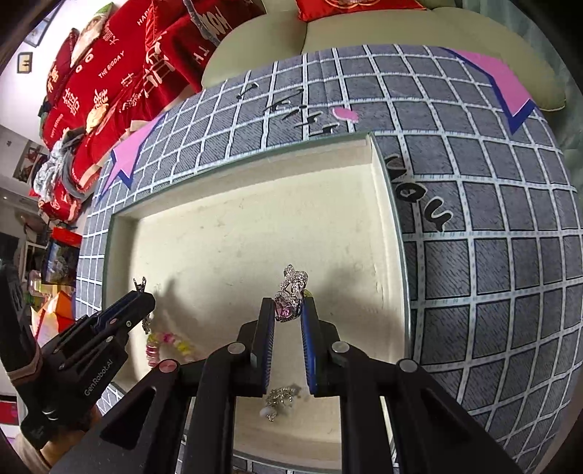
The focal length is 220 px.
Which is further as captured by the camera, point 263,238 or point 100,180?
point 100,180

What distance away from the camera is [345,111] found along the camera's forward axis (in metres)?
0.16

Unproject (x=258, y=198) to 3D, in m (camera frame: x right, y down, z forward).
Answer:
(-0.021, -0.039, 0.172)

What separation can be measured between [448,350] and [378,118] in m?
0.18

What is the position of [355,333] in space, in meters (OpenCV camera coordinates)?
(0.043, 0.053, 0.128)

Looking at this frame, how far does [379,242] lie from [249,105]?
0.20 meters

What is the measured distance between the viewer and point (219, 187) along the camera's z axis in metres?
0.18

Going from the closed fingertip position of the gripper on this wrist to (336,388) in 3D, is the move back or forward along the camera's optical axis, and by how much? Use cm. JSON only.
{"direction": "back", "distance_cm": 6.9}

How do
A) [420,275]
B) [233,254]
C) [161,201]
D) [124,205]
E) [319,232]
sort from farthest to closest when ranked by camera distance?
[124,205] → [161,201] → [233,254] → [319,232] → [420,275]

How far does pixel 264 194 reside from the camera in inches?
6.73

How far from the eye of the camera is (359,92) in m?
0.16

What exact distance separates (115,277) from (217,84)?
11.58 inches

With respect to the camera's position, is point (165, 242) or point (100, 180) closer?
point (165, 242)

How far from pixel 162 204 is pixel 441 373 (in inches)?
10.95

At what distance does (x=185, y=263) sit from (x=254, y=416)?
143mm

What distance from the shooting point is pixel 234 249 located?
0.559ft

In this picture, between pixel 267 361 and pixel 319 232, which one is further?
pixel 319 232

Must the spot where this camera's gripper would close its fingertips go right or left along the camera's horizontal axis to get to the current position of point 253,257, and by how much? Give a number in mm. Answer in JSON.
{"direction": "left", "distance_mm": 25}

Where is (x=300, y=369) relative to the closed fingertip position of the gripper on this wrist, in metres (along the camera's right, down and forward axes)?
(0.008, 0.043, 0.005)

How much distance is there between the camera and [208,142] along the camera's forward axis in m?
0.22

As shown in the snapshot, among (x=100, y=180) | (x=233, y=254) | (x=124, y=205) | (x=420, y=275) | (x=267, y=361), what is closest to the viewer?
(x=267, y=361)

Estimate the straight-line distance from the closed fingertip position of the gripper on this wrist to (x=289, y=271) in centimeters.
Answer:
2.4

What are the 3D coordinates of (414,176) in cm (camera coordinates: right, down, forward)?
(9.1, -5.1, 13.4)

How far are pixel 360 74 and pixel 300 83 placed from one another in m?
0.06

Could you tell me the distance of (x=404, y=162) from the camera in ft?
0.45

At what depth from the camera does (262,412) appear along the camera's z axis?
128 millimetres

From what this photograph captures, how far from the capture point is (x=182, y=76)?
1.713ft
